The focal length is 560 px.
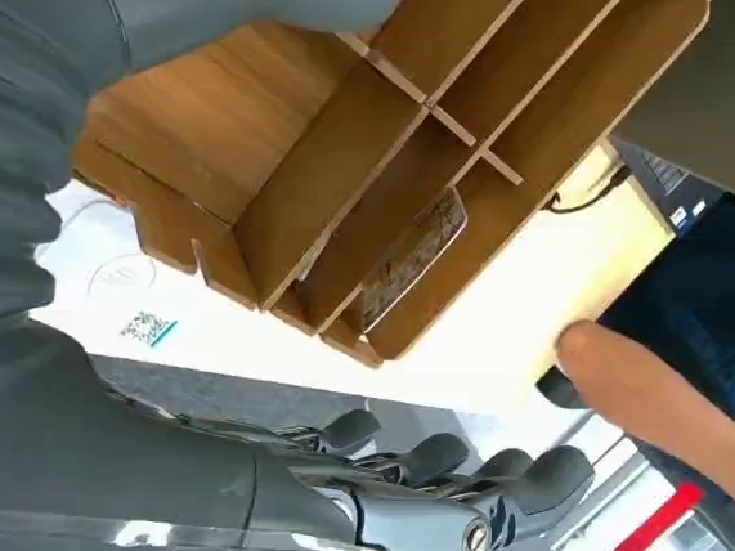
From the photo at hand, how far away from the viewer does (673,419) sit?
0.516 m

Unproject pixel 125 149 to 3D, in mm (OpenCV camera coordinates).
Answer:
(-95, -50, 233)

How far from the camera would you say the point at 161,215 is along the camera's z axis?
22.5 cm

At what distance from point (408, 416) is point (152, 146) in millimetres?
1182

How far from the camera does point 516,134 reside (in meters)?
0.229

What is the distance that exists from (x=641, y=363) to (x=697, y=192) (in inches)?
7.30

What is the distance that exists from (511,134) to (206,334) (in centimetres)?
22.4

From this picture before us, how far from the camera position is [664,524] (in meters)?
1.257

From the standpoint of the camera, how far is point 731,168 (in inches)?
10.82

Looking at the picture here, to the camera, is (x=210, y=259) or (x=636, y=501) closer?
(x=210, y=259)

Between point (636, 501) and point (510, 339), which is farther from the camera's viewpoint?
point (636, 501)

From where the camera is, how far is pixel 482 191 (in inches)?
9.13

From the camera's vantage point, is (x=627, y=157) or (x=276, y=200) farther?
(x=627, y=157)

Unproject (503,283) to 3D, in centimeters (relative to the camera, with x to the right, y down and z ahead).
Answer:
(12.2, 0.7, 48.8)

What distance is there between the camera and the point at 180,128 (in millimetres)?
232

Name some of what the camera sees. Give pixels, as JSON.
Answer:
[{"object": "tray", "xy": [404, 153]}]

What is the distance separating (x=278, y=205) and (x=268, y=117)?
1.43 inches

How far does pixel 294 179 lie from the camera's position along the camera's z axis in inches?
9.35
